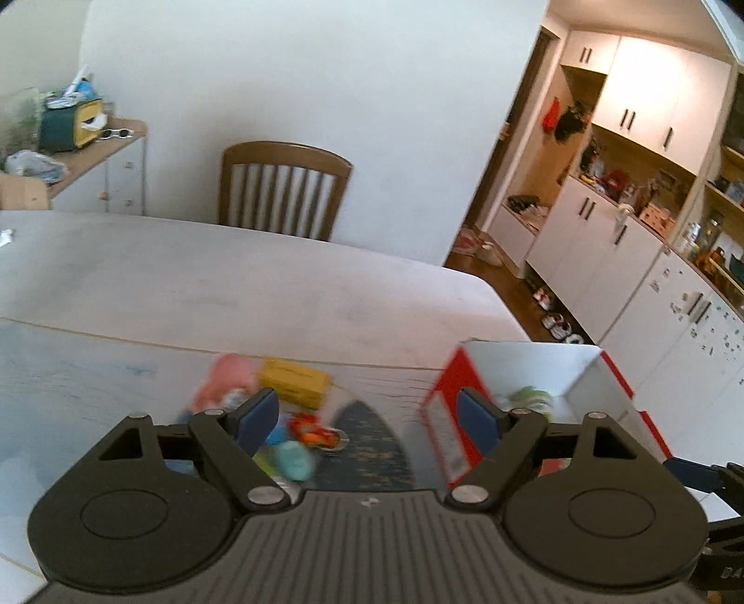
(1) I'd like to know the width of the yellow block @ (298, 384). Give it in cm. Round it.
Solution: 4 cm
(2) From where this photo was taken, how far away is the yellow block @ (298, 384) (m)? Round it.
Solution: 0.35 m
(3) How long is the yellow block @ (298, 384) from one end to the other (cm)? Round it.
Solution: 7 cm
